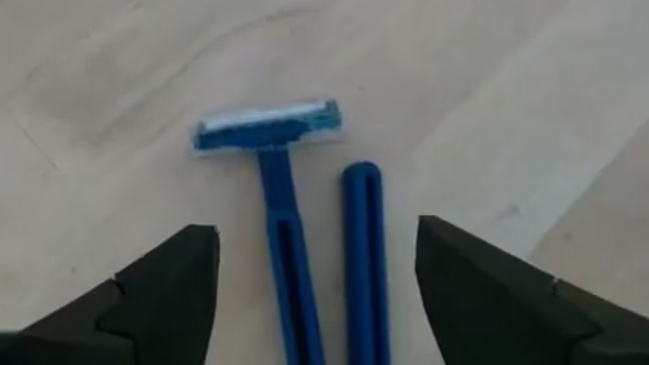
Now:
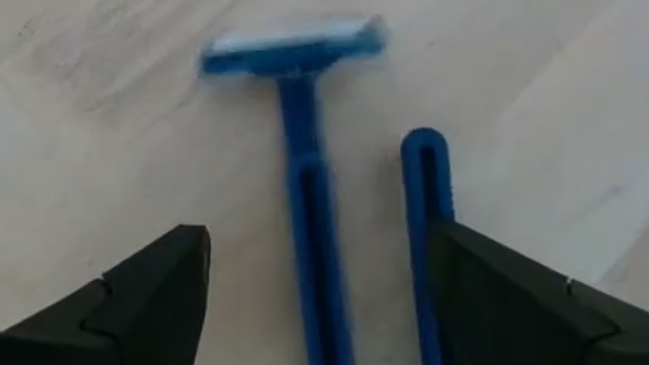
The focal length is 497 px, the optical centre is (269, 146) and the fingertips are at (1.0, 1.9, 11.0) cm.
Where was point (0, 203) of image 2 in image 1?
[4, 218]
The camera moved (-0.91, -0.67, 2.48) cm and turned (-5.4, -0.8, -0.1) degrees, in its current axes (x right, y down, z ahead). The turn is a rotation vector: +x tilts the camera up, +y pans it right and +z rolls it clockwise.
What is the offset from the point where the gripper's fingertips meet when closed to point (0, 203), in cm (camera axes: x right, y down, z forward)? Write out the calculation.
Same point in image 1: (4, 218)
Lens distortion: small
Without the rotation = (4, 218) rotated by (5.4, 0.8, 0.1) degrees = (15, 170)
Disparity in y = 170 - 203 = -33 px
Pixels from centre = 170 - 146 = 24 px
Depth = (focal length * move down - pixels from centre * move ahead) / disparity = (497 * (-0.67) - 24 * 2.48) / (-33) = (-332.99 - 59.52) / (-33) = -392.51 / (-33) = 11.9 cm
Right of the camera = (x - centre x) * depth / focal length = (0 - 269) * 11.9 / 497 = -6.4 cm
Down from the camera = (y - centre y) * depth / focal length = (203 - 146) * 11.9 / 497 = 1.4 cm
Offset = (right, down, depth) - fingertips = (-6.4, 1.4, 11.9) - (1.0, 1.9, 11.0) = (-7.4, -0.5, 0.9) cm
Is that point where the fingertips would close? no
